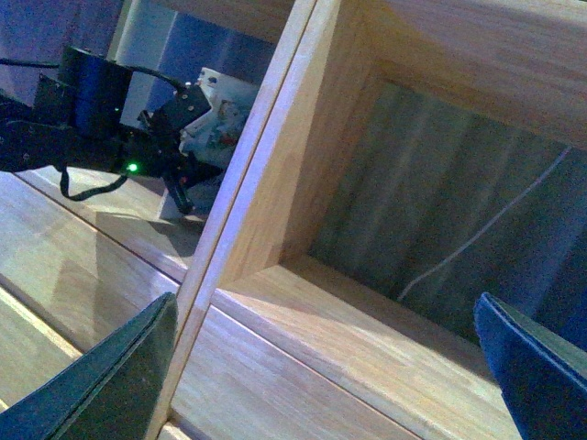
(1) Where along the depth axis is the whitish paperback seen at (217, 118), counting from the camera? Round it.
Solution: 0.45 meters.
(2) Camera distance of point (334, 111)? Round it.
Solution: 0.45 meters.
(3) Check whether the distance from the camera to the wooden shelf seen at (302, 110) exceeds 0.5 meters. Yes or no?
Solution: No.
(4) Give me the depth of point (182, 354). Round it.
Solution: 0.41 meters.
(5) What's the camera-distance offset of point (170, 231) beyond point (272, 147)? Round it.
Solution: 0.13 meters.
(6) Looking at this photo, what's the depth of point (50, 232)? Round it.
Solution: 0.48 meters.
